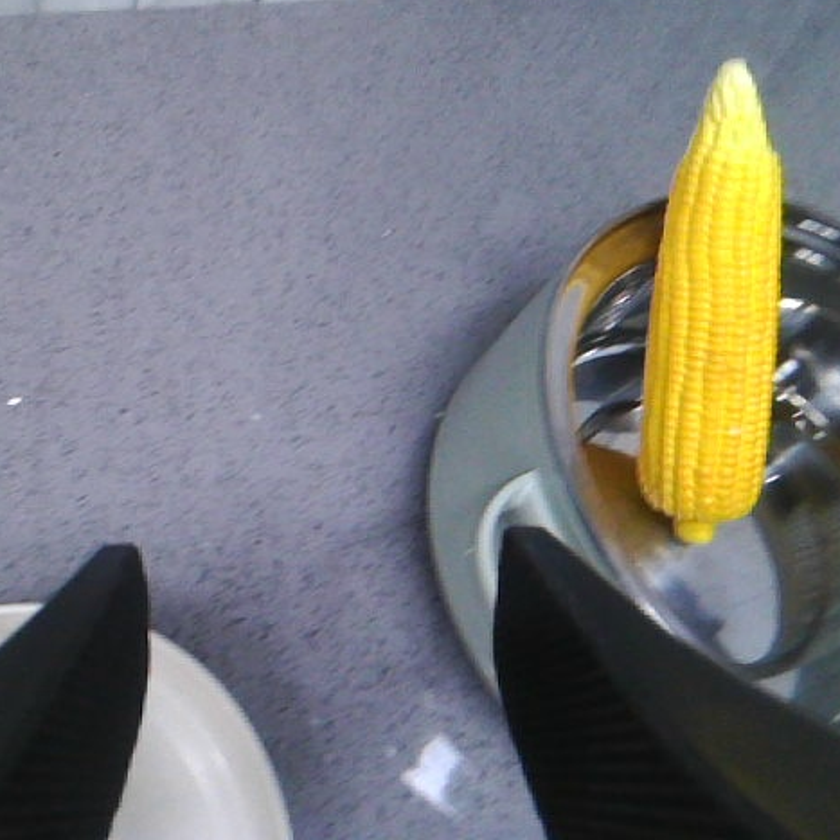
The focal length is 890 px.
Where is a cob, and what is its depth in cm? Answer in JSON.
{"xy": [711, 346], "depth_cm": 33.6}
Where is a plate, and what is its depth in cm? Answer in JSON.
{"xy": [200, 781], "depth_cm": 33.5}
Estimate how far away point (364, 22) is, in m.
0.617
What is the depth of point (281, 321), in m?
0.472
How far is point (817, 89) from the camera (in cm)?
70.5
